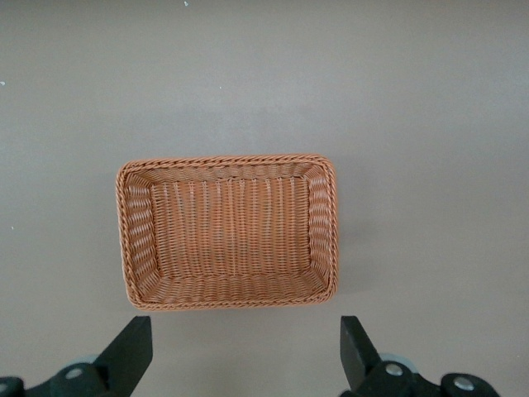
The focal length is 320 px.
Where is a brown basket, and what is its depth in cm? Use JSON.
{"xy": [228, 231], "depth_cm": 56.5}
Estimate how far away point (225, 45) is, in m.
0.532
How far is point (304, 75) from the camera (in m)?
0.543
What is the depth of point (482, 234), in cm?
58.5
